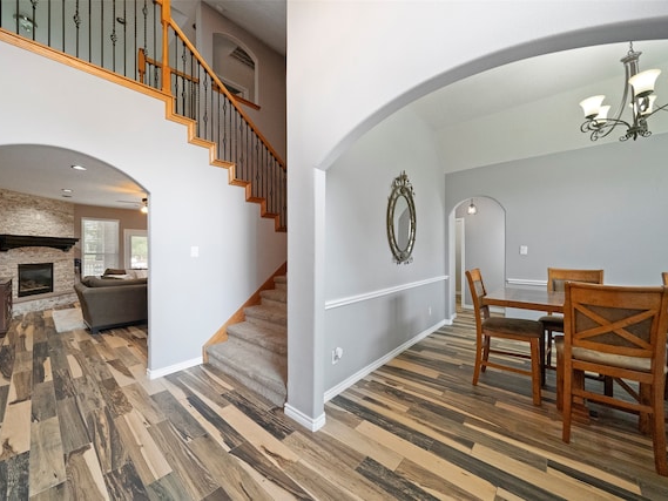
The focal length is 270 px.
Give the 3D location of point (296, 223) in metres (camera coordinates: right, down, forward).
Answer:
(-0.28, -0.20, 1.92)

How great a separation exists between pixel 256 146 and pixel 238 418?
12.8 feet

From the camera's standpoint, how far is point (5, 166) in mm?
3361

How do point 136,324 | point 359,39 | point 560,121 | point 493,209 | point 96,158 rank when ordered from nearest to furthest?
1. point 359,39
2. point 96,158
3. point 560,121
4. point 136,324
5. point 493,209

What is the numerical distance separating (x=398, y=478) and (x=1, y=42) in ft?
12.6

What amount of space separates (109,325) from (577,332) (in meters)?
5.50

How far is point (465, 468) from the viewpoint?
1.57 m

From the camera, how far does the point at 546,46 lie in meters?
1.09

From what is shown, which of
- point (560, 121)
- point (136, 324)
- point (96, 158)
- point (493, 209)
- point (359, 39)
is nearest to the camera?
point (359, 39)

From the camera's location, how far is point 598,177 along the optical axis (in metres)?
3.50

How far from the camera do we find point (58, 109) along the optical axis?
1.99 meters

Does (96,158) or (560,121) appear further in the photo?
(560,121)

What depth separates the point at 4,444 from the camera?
1.60 m

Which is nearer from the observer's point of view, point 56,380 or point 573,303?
point 573,303

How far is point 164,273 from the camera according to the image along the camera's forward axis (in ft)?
8.47

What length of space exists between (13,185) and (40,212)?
1495 millimetres

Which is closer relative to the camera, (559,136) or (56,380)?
(56,380)

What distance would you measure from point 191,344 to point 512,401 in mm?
3047

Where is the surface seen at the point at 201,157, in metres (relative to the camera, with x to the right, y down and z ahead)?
(-1.47, -1.02, 2.87)

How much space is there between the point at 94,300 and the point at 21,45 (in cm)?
319

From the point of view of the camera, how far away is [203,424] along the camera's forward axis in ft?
6.17

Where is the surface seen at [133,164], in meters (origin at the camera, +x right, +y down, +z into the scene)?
(-1.86, -0.79, 2.38)

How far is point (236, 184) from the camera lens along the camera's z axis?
319 cm
